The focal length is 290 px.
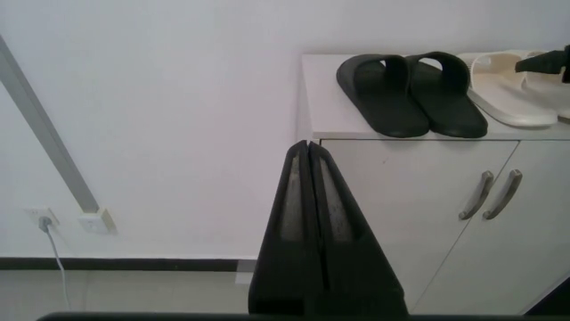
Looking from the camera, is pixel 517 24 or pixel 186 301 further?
pixel 186 301

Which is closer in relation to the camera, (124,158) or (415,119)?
(415,119)

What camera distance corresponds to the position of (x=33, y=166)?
26.04 inches

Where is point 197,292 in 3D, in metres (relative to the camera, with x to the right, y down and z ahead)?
(-0.261, 0.393, 0.881)

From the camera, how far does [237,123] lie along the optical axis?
606mm

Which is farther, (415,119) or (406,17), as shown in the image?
(406,17)

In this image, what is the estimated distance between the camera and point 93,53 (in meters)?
0.513

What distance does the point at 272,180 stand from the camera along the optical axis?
697 mm

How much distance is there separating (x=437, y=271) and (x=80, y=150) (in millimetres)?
768

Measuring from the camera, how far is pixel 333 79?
0.421 metres

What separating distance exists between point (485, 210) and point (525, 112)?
0.468ft

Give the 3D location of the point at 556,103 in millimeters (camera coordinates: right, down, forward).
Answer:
(341, -74, 353)

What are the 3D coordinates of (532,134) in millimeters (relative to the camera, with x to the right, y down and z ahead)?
(288, -34, 327)

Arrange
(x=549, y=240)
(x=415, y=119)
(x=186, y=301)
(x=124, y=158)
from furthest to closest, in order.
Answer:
(x=186, y=301)
(x=124, y=158)
(x=549, y=240)
(x=415, y=119)

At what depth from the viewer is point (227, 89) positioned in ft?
1.843

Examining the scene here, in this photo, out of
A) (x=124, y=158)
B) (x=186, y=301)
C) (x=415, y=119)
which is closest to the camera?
(x=415, y=119)

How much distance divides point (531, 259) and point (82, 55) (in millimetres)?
863

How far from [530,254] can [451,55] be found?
371 millimetres

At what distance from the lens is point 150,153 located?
64.7 cm

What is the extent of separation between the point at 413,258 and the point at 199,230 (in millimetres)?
566

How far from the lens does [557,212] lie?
0.412 metres

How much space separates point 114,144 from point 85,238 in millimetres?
385

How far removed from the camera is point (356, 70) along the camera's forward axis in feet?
1.162
